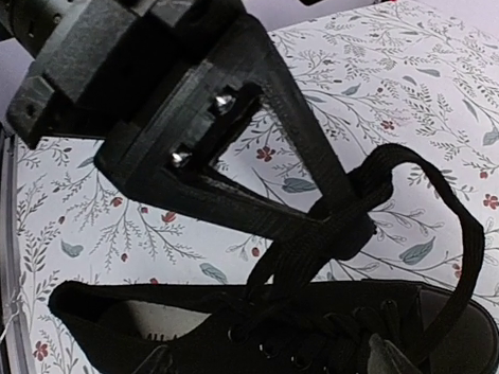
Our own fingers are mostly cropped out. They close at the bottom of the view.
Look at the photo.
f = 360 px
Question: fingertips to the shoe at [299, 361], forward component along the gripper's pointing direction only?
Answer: 4.1 centimetres forward.

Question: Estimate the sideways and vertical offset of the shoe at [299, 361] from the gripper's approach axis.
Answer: 1.3 centimetres right / 5.7 centimetres down.

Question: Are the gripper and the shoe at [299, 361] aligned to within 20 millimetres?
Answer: No.

